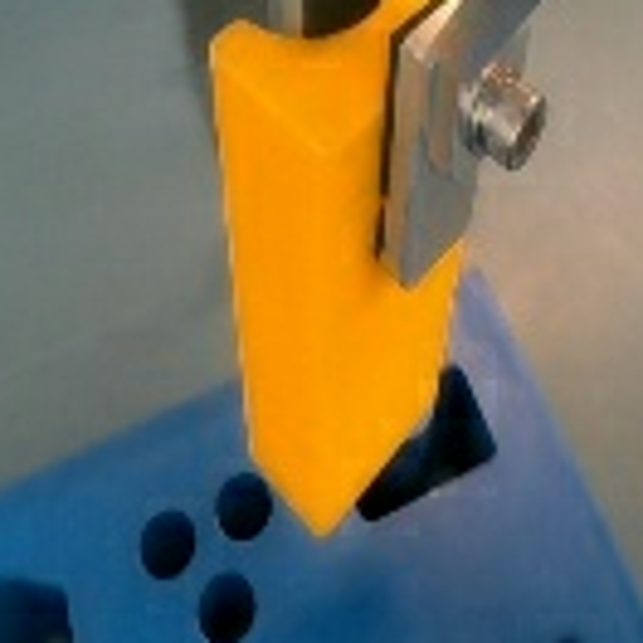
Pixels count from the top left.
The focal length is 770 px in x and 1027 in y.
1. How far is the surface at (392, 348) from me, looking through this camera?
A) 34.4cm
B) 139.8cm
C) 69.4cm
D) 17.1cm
D
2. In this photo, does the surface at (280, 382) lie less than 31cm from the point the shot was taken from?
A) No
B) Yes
B
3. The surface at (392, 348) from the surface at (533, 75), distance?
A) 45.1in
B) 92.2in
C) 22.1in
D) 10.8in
D
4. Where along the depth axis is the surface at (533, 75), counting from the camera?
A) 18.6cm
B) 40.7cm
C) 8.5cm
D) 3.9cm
B
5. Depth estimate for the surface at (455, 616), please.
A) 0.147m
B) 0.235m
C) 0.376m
B
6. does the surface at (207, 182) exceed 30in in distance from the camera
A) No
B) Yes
A
